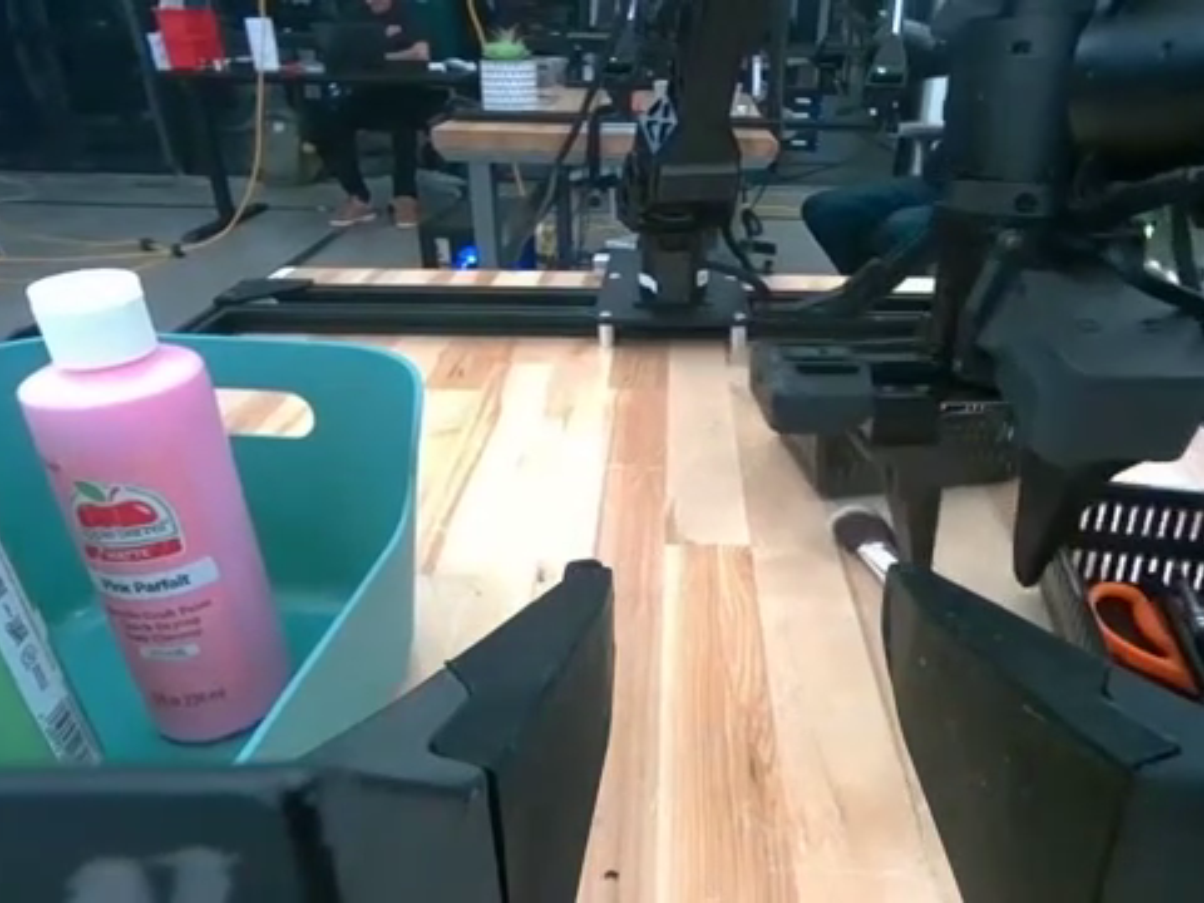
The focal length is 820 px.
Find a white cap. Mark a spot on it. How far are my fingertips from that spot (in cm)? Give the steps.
Where the fingertips would meet: pixel (763, 601), depth ≈ 11.0 cm
White cap: pixel (89, 302), depth ≈ 23.2 cm
Forward = object depth - fingertip depth = 23.2 - 11.0 = 12.2 cm
Right of the fingertips ≈ -18.3 cm
Down from the fingertips ≈ -6.4 cm
Distance = √(forward² + right² + down²) = √(12.2² + (-18.3)² + (-6.4)²) = 22.9 cm
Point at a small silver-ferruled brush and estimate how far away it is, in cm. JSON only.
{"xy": [864, 530], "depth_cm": 41.1}
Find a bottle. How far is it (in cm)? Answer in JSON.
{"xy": [121, 405], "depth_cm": 23.3}
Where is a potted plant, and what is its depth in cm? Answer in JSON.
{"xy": [507, 53], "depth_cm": 189.4}
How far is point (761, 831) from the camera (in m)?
0.27
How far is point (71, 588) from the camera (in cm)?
34.6
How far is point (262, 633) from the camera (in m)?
0.29
